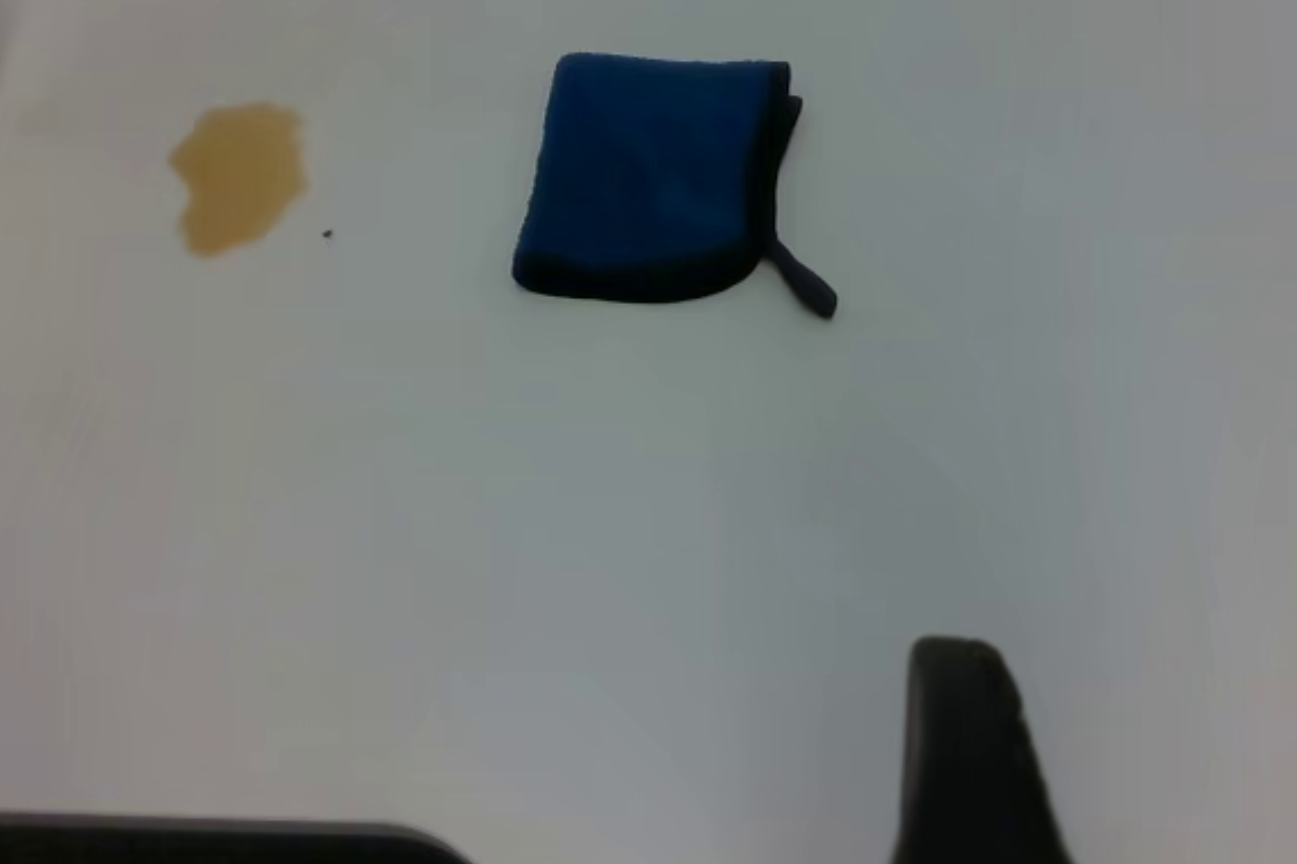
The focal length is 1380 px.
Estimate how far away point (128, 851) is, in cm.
45.8
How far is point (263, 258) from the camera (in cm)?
58.4
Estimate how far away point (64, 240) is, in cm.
59.2
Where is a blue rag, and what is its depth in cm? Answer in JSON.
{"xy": [650, 208], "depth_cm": 57.9}
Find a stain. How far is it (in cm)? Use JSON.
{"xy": [240, 167], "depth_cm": 61.1}
